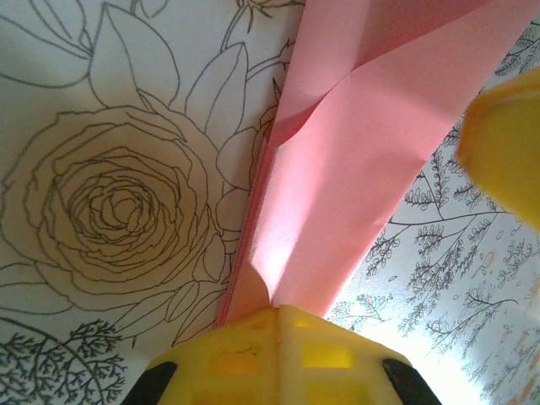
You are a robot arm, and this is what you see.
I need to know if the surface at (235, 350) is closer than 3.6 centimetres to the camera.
Nope

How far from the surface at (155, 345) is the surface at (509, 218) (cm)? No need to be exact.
17 centimetres

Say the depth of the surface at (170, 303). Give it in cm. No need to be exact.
8 centimetres

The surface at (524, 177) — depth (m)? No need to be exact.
0.05 metres

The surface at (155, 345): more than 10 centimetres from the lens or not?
Nope

